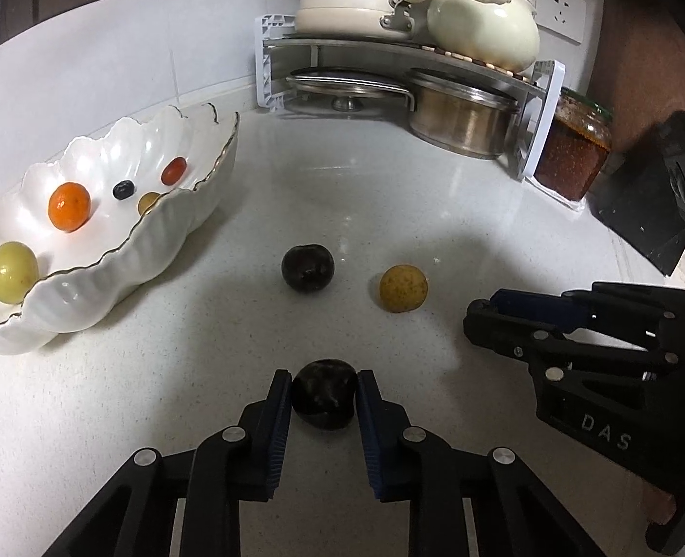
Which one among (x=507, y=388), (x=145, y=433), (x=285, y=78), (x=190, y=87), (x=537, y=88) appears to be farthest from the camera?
(x=285, y=78)

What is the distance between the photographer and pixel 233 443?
67 mm

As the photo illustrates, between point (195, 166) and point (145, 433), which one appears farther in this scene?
point (195, 166)

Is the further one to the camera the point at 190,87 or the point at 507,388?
the point at 190,87

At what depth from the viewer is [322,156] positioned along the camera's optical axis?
30.1cm

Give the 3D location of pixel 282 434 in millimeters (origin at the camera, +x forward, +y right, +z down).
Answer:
(85, -19, 50)

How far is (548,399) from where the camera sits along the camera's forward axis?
0.074 meters

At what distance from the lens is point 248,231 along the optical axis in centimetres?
20.4

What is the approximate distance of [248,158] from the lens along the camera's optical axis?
0.292 metres

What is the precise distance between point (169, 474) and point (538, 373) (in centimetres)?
12.4

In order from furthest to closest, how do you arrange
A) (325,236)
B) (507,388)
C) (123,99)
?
1. (123,99)
2. (325,236)
3. (507,388)

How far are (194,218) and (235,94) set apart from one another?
37.5cm

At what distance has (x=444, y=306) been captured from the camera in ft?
0.559

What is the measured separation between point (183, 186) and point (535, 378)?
270 millimetres

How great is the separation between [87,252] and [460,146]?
0.421 m

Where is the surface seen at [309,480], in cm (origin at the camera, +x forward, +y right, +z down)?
(10.1, -1.2, 8.1)

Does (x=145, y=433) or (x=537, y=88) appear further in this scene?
(x=537, y=88)

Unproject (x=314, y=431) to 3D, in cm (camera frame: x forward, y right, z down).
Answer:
(11.6, -1.2, 6.5)

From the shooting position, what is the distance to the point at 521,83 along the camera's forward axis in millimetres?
238

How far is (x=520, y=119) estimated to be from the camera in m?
0.370

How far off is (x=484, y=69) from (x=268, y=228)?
294mm

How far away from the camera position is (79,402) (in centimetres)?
10.4

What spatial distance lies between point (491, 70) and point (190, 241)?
1.142 feet
